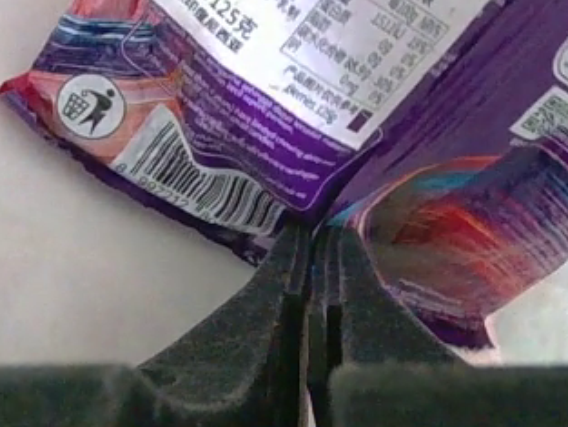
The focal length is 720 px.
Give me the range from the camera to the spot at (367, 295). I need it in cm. ~10.2 cm
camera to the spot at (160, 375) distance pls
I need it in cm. ~7.8 cm
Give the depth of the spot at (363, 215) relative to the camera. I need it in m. ~0.147 m
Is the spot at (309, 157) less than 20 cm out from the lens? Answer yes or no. Yes
